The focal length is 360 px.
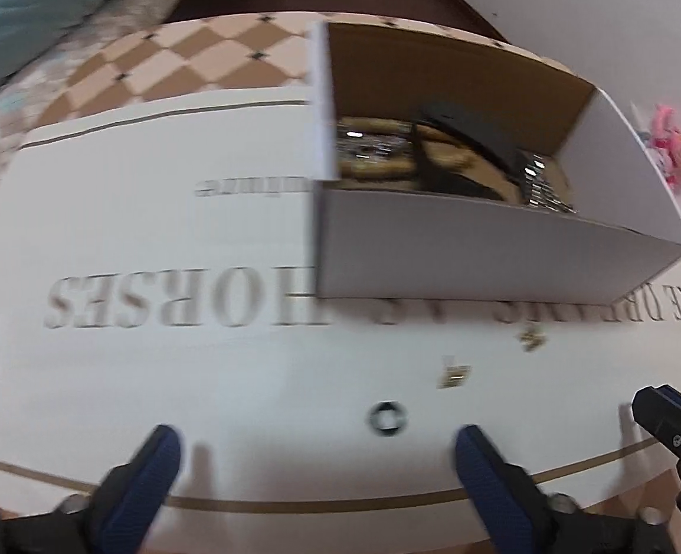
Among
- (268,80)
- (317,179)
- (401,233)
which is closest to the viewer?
(317,179)

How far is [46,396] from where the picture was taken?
0.121m

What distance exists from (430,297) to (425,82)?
0.123m

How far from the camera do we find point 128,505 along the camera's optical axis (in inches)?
2.53

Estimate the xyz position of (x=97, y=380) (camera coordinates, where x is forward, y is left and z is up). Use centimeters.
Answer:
(12.8, 10.7, -4.3)

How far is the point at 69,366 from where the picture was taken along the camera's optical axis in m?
0.129

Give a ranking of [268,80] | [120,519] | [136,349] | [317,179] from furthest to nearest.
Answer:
[268,80]
[136,349]
[317,179]
[120,519]

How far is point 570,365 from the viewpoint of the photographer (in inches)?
5.99

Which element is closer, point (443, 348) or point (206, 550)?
point (206, 550)

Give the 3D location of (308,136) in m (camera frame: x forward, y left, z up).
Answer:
(0.204, 0.017, 0.084)

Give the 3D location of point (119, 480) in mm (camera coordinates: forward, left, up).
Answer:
(69, 57, -51)

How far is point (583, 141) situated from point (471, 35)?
21.4 centimetres

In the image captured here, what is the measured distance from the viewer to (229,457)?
0.121 m

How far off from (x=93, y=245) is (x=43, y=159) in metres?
0.116

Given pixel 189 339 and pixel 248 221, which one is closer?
pixel 189 339

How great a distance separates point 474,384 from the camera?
0.472 ft

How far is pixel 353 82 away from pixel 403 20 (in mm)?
218

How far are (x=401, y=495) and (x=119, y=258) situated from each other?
16.9 centimetres

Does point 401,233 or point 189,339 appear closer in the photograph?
point 401,233

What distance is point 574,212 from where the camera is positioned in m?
0.200

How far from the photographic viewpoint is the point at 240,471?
0.391 ft

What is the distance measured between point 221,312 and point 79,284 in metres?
0.081

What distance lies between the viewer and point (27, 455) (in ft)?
0.346
